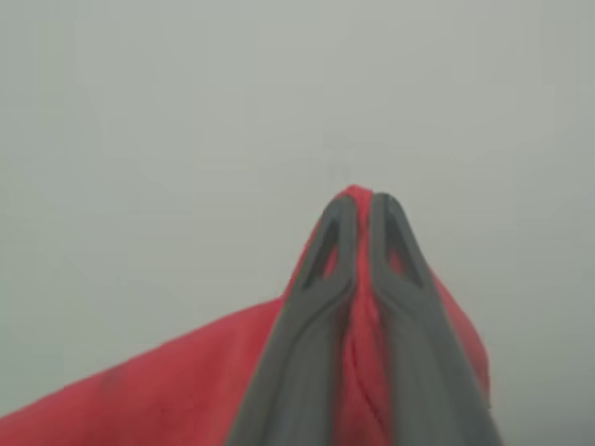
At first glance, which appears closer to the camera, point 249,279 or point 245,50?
point 245,50

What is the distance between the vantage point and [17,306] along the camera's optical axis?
0.515m

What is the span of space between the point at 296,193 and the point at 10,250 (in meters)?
0.263

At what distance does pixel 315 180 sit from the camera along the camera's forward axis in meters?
0.464

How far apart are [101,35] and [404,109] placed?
26.3 centimetres

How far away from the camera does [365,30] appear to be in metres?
0.416

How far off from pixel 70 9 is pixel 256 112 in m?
0.169

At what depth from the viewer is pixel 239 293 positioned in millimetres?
505

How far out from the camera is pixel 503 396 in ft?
1.787

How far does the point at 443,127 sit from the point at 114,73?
291 millimetres

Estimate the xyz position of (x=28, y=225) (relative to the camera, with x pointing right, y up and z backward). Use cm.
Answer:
(-23.8, 0.0, -48.6)

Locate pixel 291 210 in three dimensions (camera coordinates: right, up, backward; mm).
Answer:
(-5, 12, -474)

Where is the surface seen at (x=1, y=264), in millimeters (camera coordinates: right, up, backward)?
(-267, -36, -500)

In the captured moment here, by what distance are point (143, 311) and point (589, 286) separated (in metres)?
0.458

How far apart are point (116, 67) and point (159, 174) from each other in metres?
0.098

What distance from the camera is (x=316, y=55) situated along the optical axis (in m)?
0.425

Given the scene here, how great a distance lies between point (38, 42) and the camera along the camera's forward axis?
0.430m

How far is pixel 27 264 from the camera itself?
499mm

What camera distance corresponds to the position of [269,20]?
41.7 cm

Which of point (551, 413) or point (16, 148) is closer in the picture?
point (16, 148)

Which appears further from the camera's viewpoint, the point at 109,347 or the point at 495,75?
the point at 109,347
